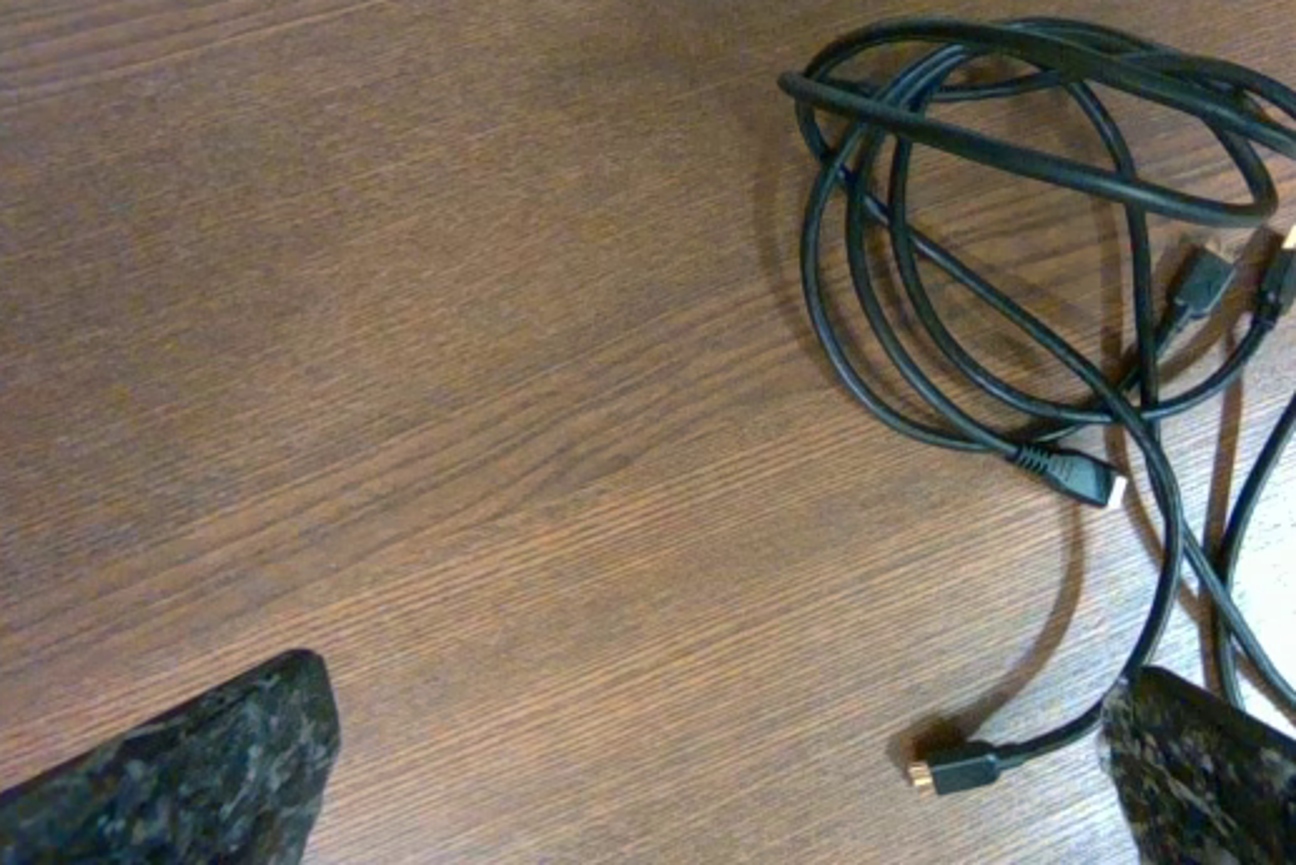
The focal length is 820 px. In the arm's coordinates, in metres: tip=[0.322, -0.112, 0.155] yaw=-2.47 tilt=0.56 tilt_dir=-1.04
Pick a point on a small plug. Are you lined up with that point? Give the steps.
Small plug: at (1282, 277)
Where the gripper would land: (690, 574)
Gap right in the image ≈ 0.199 m
Gap up in the image ≈ 0.101 m
Image right, in the arm's axes = (cos(yaw), sin(yaw)) = (cos(-2.47), sin(-2.47)) = (-0.783, -0.622)
Image up, in the arm's axes = (-sin(yaw), cos(yaw)) = (0.622, -0.783)
Move = gap right × image right + gap up × image up = 0.199 × (-0.783, -0.622) + 0.101 × (0.622, -0.783) = (-0.093, -0.203) m
New position = tip + move = (0.322, -0.112) + (-0.093, -0.203) = (0.229, -0.315) m
Length of the move = √((-0.093)² + (-0.203)²) = 0.223 m
Lined up (within 0.02 m)? 0.223 ≥ 0.02, so no
